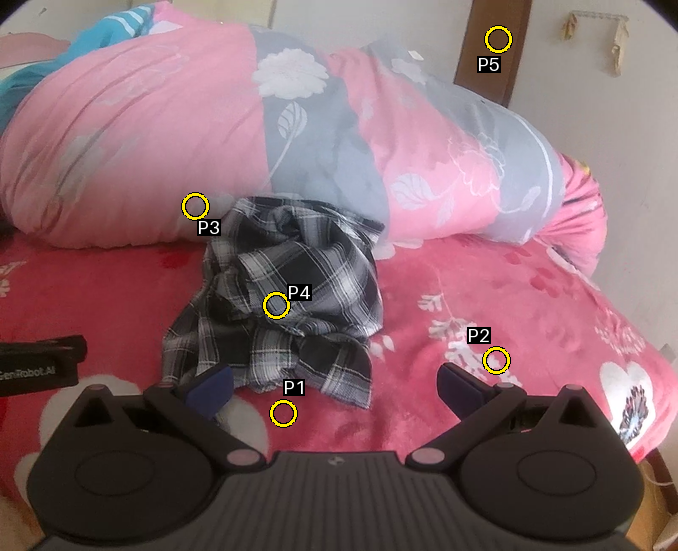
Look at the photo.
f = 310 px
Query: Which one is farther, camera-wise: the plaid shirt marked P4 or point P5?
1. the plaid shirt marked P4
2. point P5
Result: 2.
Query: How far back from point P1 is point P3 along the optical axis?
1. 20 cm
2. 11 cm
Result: 2.
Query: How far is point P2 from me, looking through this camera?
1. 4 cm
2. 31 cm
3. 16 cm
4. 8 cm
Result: 2.
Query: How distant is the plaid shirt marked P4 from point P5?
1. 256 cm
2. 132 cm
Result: 1.
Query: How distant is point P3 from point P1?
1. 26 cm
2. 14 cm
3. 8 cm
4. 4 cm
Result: 1.
